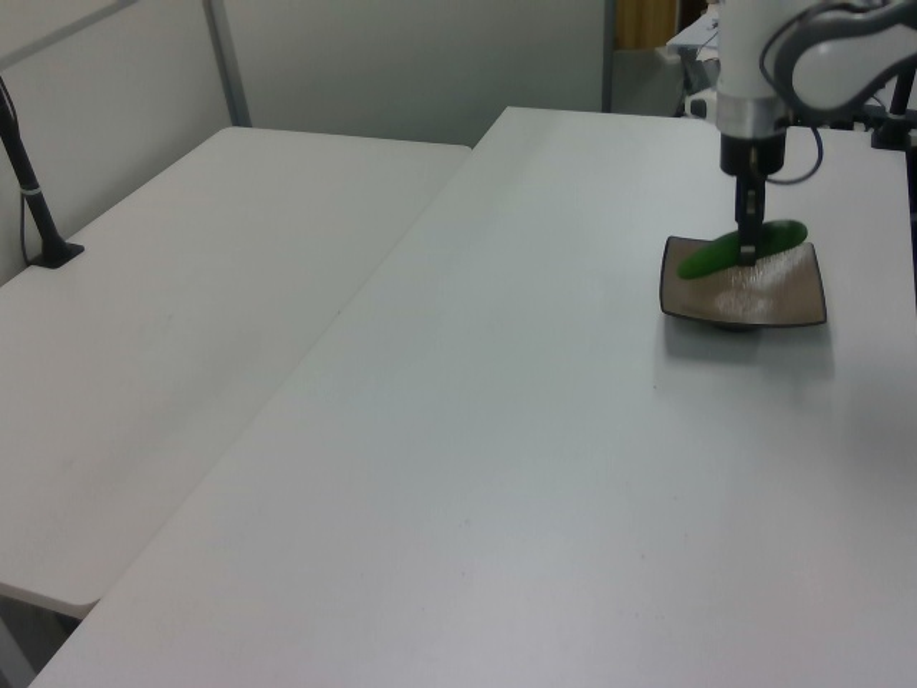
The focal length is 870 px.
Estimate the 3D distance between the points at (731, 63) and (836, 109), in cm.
15.0
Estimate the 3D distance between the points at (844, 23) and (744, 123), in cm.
17.3
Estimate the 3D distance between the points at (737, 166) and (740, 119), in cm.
6.3
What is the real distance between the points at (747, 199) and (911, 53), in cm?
26.2
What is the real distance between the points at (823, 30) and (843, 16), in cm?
3.7
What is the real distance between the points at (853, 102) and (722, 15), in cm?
18.7
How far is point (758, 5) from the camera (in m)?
0.935
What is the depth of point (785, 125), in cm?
100.5
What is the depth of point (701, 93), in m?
1.078
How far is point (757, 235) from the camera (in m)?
1.075
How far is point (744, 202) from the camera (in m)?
1.072
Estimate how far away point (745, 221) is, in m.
1.060
